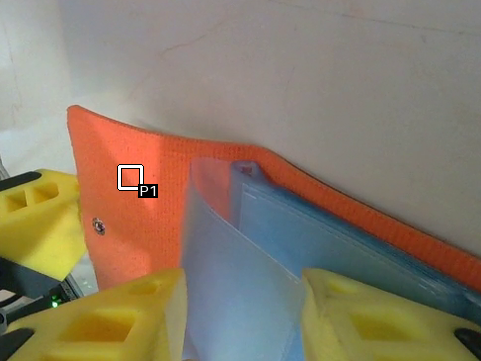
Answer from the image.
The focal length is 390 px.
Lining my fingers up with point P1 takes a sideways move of 3.9 cm left.
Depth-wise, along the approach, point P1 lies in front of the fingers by 4.8 cm.
